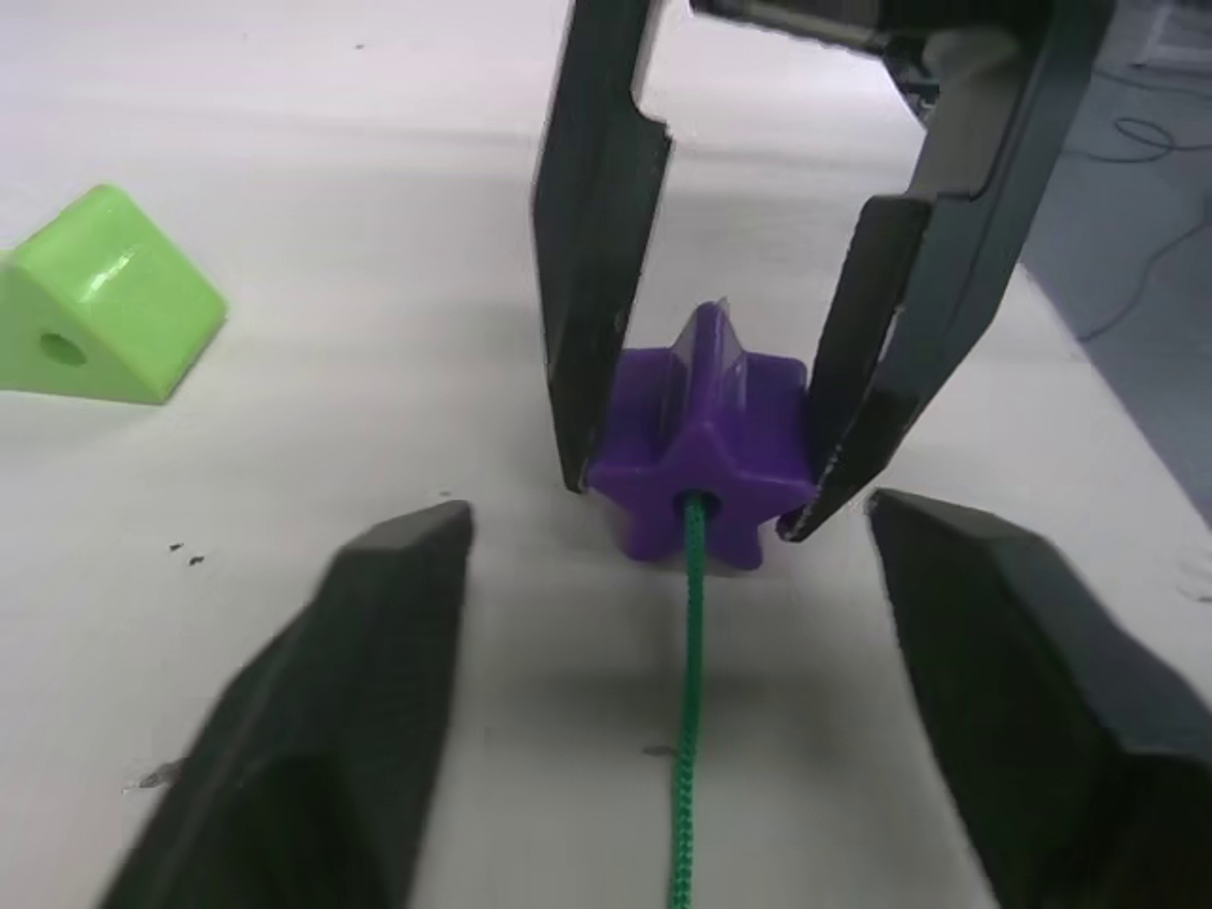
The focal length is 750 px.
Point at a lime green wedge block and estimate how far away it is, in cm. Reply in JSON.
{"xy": [103, 302], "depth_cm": 13.0}
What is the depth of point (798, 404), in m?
0.111
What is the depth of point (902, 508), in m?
0.086
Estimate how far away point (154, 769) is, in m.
0.094
